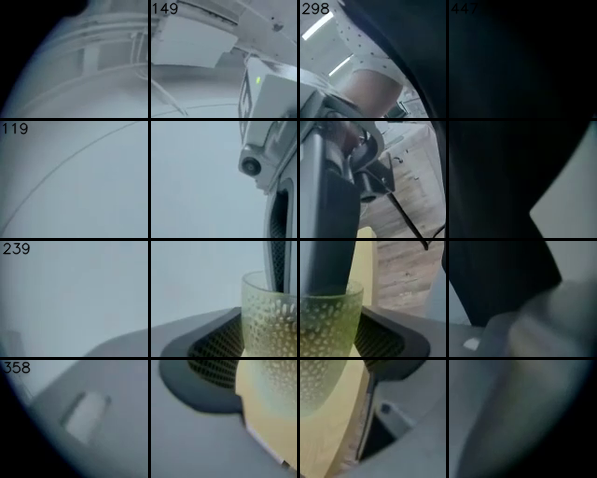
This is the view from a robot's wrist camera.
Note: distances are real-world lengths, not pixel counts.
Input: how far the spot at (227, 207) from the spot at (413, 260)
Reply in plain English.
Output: About 127.6 centimeters, straight-line.
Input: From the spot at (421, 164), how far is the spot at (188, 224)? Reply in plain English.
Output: Somewhere around 243.6 centimeters.
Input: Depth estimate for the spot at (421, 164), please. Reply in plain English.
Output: About 135.8 centimeters.
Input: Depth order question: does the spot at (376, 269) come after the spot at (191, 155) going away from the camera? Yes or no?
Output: No
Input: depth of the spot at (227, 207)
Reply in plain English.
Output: Depth: 74.5 centimeters.
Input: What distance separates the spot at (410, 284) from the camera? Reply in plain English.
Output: It's roughly 75.1 centimeters from the lens.
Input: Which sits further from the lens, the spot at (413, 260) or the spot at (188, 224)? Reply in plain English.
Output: The farther one is the spot at (413, 260).
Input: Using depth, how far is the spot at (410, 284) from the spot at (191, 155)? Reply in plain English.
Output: About 162.3 centimeters.
